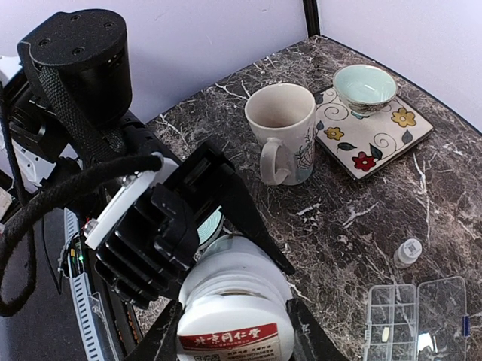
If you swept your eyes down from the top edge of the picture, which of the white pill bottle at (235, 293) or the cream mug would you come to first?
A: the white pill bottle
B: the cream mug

B: the cream mug

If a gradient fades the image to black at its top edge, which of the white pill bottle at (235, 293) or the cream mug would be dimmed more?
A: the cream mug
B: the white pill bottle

A: the cream mug

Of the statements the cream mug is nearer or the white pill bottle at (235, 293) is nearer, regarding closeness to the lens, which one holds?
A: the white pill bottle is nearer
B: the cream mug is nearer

A: the white pill bottle is nearer

